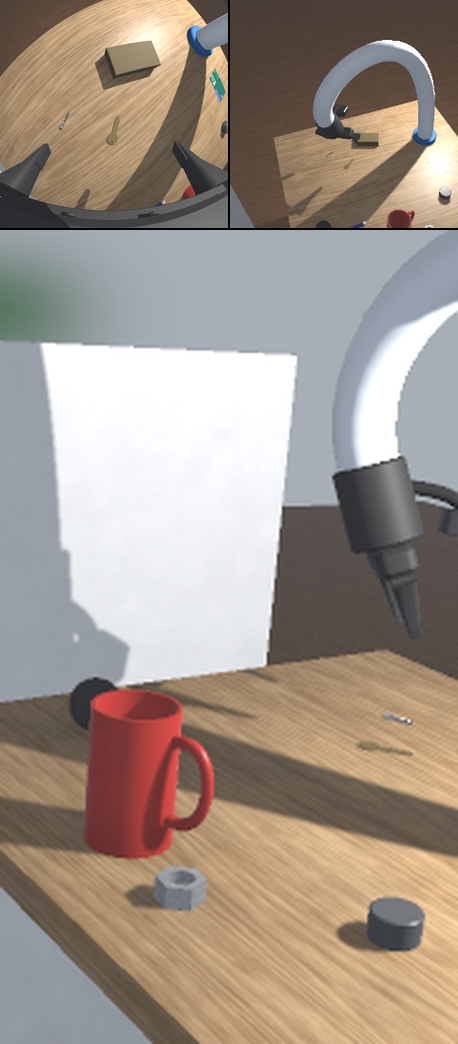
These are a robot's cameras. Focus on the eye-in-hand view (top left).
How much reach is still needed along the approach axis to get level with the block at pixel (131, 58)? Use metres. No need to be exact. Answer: 0.13 metres
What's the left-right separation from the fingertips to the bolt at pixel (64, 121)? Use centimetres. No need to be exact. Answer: 8 centimetres to the left
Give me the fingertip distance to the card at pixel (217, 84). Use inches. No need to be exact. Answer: 14 inches
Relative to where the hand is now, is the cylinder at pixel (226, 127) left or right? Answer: Right
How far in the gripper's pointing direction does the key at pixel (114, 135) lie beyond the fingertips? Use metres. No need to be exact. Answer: 0.10 metres
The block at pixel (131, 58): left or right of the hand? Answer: Right
